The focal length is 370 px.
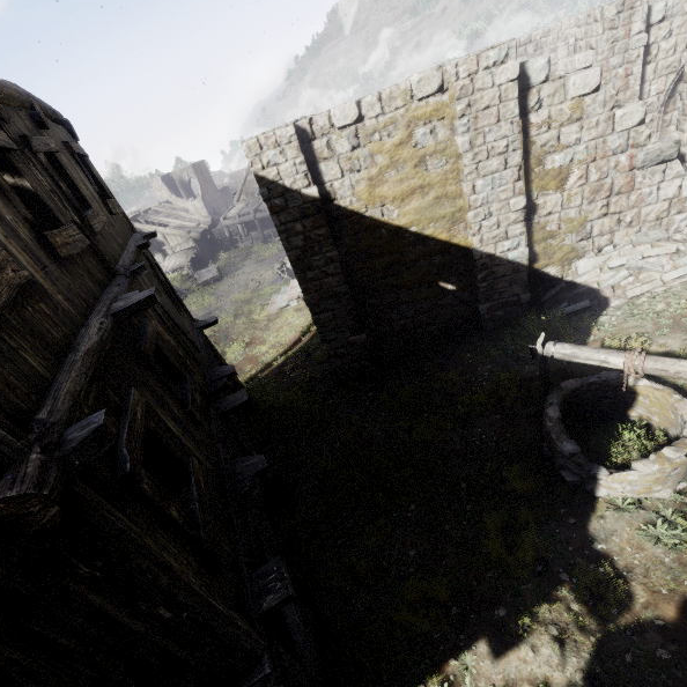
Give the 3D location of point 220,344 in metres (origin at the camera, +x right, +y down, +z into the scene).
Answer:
(-6.70, 0.05, 19.94)

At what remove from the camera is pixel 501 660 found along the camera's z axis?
445cm

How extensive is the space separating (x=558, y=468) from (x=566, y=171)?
7.01 metres

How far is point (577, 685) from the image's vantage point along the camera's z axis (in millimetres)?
3949

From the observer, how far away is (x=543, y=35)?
2274cm

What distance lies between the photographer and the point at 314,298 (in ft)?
34.8

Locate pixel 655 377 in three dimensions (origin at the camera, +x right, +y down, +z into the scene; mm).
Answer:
(5797, 643, 6977)

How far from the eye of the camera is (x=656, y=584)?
4.43m

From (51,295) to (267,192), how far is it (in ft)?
21.6

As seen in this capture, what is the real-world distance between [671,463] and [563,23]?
2819 cm

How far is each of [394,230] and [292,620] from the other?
8554mm

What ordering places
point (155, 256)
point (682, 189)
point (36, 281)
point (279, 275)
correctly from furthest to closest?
point (155, 256), point (279, 275), point (682, 189), point (36, 281)

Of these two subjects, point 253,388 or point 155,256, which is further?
point 155,256

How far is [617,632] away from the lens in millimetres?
4221

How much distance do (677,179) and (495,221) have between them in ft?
14.2

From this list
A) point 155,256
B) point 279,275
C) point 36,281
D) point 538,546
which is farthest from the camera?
point 155,256

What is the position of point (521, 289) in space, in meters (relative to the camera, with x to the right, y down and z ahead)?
(4.87, -1.47, 10.30)

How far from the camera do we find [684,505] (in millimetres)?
5013

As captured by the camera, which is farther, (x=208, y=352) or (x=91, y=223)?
(x=208, y=352)

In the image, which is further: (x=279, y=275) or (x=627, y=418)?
(x=279, y=275)

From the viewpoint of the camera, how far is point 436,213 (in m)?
9.52

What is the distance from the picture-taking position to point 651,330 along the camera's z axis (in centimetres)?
801

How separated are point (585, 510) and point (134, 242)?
32.3 feet
